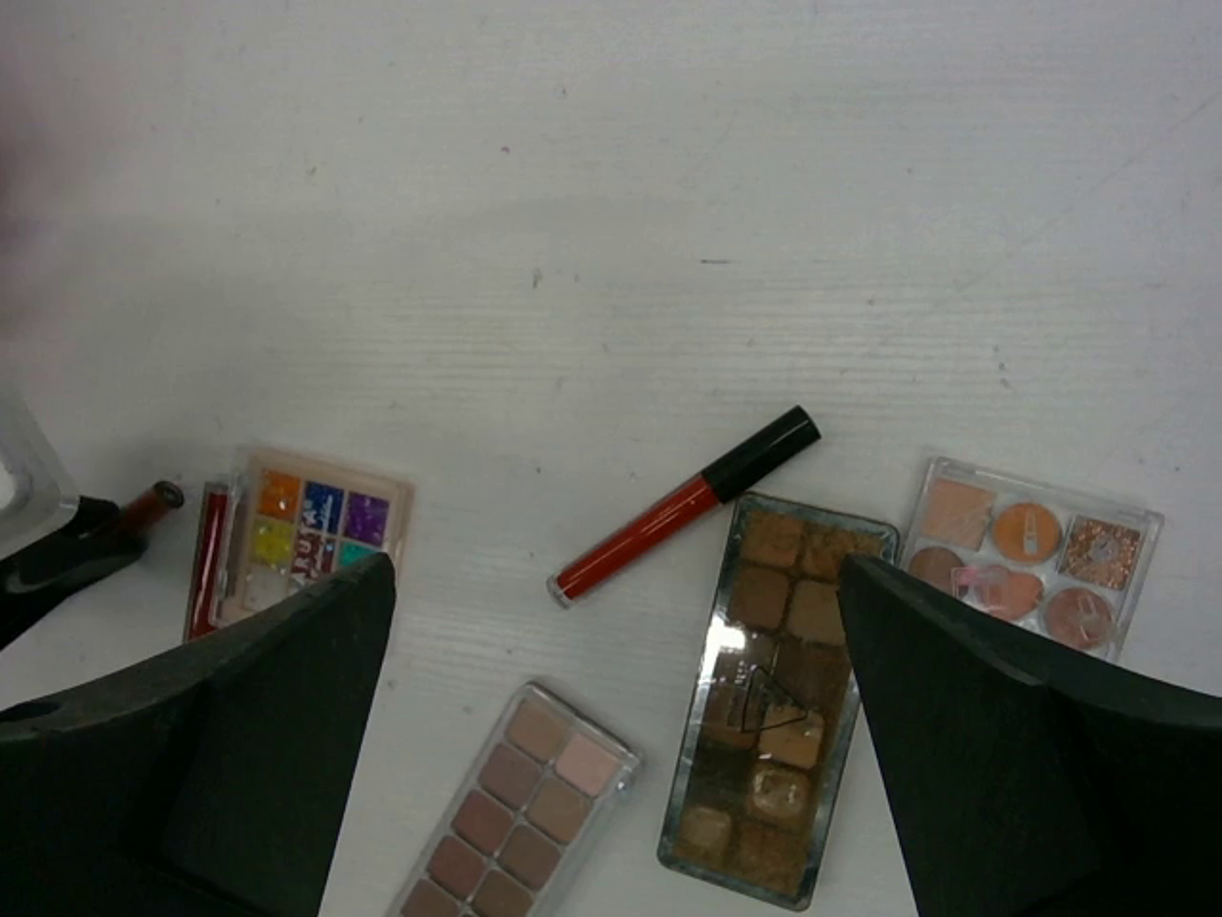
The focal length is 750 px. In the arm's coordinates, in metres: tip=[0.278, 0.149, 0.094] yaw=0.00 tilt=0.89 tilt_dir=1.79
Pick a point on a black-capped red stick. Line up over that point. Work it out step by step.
Black-capped red stick: at (690, 507)
Going straight down, the gripper lands at: (694, 538)
Gap right in the image ≈ 0.000 m
Gap up in the image ≈ 0.011 m
Image right, in the arm's axes = (cos(yaw), sin(yaw)) = (cos(0.00), sin(0.00)) = (1.000, 0.000)
Image up, in the arm's axes = (-sin(yaw), cos(yaw)) = (0.000, 1.000)
Move = gap right * image right + gap up * image up = 0.000 * (1.000, 0.000) + 0.011 * (0.000, 1.000) = (0.000, 0.011) m
Target = tip + move = (0.278, 0.149) + (0.000, 0.011) = (0.278, 0.160) m
Length of the move = sqrt(0.000^2 + 0.011^2) = 0.011 m
Already lined up (within 0.02 m)? 0.011 < 0.02, so yes
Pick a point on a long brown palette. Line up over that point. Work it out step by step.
Long brown palette: at (779, 698)
Going straight down, the gripper lands at: (694, 538)
Gap right in the image ≈ 0.028 m
Gap up in the image ≈ -0.051 m
Image right, in the arm's axes = (cos(yaw), sin(yaw)) = (cos(0.00), sin(0.00)) = (1.000, 0.000)
Image up, in the arm's axes = (-sin(yaw), cos(yaw)) = (0.000, 1.000)
Move = gap right * image right + gap up * image up = 0.028 * (1.000, 0.000) + (-0.051) * (0.000, 1.000) = (0.028, -0.051) m
Target = tip + move = (0.278, 0.149) + (0.028, -0.051) = (0.306, 0.098) m
Length of the move = sqrt(0.028^2 + (-0.051)^2) = 0.058 m
Already lined up (within 0.02 m)? 0.058 >= 0.02, so no
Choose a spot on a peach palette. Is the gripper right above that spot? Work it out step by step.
Peach palette: at (1033, 564)
Going straight down, the gripper lands at: (694, 538)
Gap right in the image ≈ 0.104 m
Gap up in the image ≈ -0.006 m
Image right, in the arm's axes = (cos(yaw), sin(yaw)) = (cos(0.00), sin(0.00)) = (1.000, 0.000)
Image up, in the arm's axes = (-sin(yaw), cos(yaw)) = (0.000, 1.000)
Move = gap right * image right + gap up * image up = 0.104 * (1.000, 0.000) + (-0.006) * (0.000, 1.000) = (0.104, -0.006) m
Target = tip + move = (0.278, 0.149) + (0.104, -0.006) = (0.382, 0.143) m
Length of the move = sqrt(0.104^2 + (-0.006)^2) = 0.104 m
Lined up (within 0.02 m)? 0.104 >= 0.02, so no
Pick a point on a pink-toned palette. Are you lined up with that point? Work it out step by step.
Pink-toned palette: at (514, 801)
Going straight down, the gripper lands at: (694, 538)
Gap right in the image ≈ -0.065 m
Gap up in the image ≈ -0.094 m
Image right, in the arm's axes = (cos(yaw), sin(yaw)) = (cos(0.00), sin(0.00)) = (1.000, 0.000)
Image up, in the arm's axes = (-sin(yaw), cos(yaw)) = (0.000, 1.000)
Move = gap right * image right + gap up * image up = -0.065 * (1.000, 0.000) + (-0.094) * (0.000, 1.000) = (-0.065, -0.094) m
Target = tip + move = (0.278, 0.149) + (-0.065, -0.094) = (0.213, 0.055) m
Length of the move = sqrt((-0.065)^2 + (-0.094)^2) = 0.114 m
Lined up (within 0.02 m)? 0.114 >= 0.02, so no
